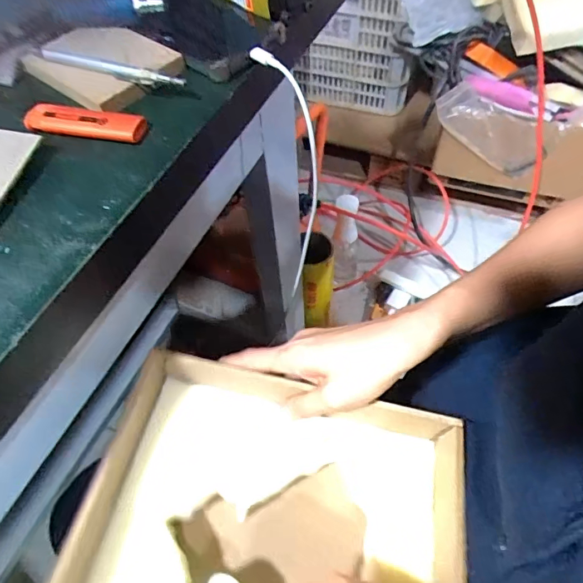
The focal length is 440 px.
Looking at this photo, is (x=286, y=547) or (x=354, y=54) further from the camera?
(x=354, y=54)

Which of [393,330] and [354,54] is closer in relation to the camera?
[393,330]

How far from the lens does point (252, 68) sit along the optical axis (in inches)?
13.29

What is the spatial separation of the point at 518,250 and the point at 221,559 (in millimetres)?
341

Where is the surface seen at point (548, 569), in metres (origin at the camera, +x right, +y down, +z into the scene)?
(0.105, 0.114, 0.181)

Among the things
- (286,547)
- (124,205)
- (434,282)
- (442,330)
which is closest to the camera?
(124,205)

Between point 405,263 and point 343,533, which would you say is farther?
point 405,263

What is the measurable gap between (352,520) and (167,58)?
1.320 feet

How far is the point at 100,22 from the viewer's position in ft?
1.216

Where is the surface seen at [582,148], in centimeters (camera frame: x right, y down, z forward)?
(59.4, -29.2, 90.3)

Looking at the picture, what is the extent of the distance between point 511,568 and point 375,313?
33.62 inches

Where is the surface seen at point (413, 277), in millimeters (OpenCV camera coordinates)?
(316, -37, 1147)

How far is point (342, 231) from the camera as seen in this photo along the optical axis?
97.9 cm

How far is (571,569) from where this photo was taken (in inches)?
6.61

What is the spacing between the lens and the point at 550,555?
182 mm

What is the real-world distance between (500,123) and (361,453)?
0.767m

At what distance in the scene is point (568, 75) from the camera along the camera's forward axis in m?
0.892

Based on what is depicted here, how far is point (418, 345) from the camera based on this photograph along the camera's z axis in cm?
31.3

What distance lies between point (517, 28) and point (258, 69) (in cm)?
75.7

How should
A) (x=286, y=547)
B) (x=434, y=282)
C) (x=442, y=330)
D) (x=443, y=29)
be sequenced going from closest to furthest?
(x=442, y=330)
(x=286, y=547)
(x=443, y=29)
(x=434, y=282)

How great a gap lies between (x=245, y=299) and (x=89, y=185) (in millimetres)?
642

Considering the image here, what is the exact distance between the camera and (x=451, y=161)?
0.984m

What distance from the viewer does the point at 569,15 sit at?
0.799 meters
